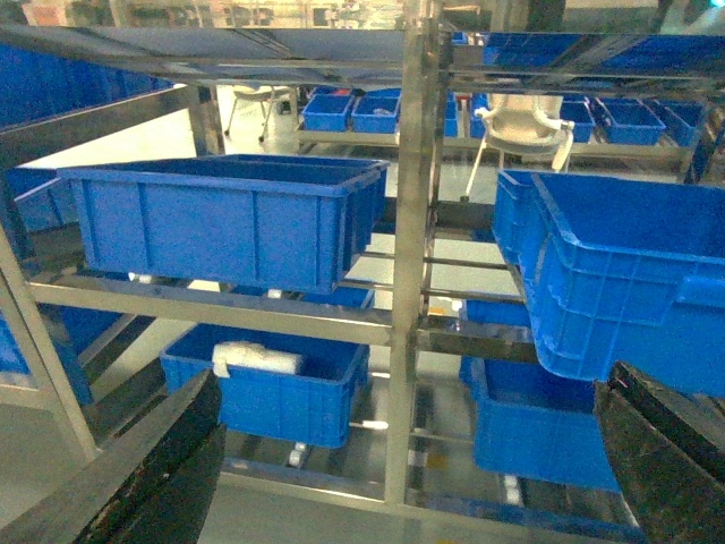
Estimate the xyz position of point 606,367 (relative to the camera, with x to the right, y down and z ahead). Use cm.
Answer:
(25.6, 9.3, 49.9)

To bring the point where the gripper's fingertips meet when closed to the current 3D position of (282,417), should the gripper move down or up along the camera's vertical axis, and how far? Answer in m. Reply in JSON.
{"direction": "down", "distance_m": 0.261}

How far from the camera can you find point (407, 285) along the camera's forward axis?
0.619 m

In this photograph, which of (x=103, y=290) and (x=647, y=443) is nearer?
(x=647, y=443)

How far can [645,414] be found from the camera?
85mm

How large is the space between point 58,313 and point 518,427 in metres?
0.880

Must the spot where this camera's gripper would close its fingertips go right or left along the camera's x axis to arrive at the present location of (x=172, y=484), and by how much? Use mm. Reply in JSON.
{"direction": "left", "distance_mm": 44}

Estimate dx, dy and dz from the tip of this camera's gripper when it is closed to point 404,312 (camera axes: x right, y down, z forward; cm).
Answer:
(3.7, 1.8, 54.1)

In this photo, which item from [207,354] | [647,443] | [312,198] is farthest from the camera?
[207,354]

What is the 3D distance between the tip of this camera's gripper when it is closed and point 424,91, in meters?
0.476

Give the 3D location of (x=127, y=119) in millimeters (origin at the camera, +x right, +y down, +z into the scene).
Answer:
(-563, -377, 1050)

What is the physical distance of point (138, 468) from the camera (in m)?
0.073

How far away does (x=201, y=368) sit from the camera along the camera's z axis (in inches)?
37.74

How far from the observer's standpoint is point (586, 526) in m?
0.846

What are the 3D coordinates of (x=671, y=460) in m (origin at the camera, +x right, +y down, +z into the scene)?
(0.050, 0.030, 0.076)

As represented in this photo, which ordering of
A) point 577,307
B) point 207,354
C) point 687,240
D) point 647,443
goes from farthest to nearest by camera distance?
1. point 207,354
2. point 687,240
3. point 577,307
4. point 647,443

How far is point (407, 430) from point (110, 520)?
28.62 inches

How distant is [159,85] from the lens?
48.14 inches

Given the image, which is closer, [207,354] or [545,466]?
[545,466]

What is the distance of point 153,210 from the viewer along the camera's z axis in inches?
28.25

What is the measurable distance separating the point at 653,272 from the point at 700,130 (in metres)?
0.897

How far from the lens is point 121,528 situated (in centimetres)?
7.1

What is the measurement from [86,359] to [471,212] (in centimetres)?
104.2

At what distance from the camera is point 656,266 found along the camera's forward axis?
0.444 meters

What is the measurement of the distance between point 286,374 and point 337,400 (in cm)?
11.6

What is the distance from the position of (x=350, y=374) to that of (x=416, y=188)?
503 millimetres

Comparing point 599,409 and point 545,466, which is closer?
point 599,409
